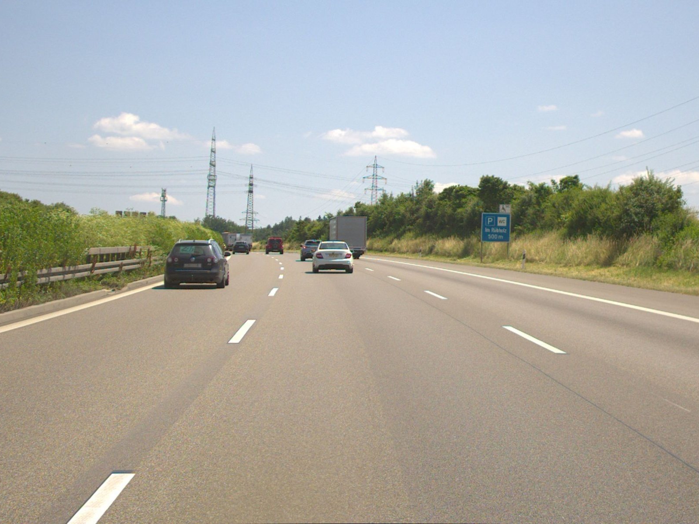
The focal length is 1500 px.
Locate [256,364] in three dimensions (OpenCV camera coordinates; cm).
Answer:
(-110, 120, 1772)

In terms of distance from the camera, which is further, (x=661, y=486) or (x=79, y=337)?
(x=79, y=337)

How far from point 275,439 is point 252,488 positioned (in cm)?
217

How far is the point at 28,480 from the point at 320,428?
127 inches

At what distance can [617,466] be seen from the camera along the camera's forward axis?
32.7 feet

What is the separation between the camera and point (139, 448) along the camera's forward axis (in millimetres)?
10583

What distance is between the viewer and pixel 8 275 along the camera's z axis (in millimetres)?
27709

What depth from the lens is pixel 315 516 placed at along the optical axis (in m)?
8.09

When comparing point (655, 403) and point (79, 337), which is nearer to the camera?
point (655, 403)

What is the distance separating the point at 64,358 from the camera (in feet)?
59.1

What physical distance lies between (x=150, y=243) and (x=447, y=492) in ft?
137

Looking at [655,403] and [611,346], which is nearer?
[655,403]

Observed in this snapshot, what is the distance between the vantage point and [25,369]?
16842 mm

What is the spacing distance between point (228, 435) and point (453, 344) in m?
9.91

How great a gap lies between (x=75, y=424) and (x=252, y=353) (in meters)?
7.42

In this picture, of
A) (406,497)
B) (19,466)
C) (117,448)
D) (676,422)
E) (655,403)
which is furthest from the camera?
(655,403)

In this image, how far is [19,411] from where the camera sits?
12843 millimetres

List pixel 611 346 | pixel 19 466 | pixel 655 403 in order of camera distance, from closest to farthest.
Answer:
pixel 19 466, pixel 655 403, pixel 611 346

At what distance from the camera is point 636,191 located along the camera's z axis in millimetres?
78750

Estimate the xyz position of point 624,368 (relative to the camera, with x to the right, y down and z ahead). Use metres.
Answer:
(3.20, 1.23, 17.41)

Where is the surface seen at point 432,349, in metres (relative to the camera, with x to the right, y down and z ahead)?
(1.11, 1.17, 20.15)

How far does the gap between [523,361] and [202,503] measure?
33.6 feet

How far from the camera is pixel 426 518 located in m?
8.11
